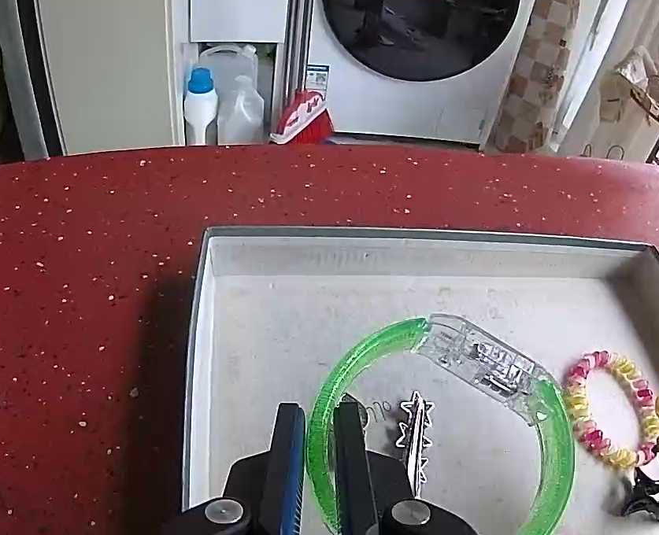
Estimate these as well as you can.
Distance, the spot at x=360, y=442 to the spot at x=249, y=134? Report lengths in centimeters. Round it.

I get 106 centimeters.

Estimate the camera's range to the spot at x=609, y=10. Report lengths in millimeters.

Approximately 1203 millimeters.

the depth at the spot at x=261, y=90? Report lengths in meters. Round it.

Around 1.10 meters.

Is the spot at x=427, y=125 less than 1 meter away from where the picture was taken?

nope

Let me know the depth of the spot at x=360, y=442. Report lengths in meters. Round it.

I'd estimate 0.10 meters.

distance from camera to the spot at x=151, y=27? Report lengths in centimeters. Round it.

About 77 centimeters from the camera.

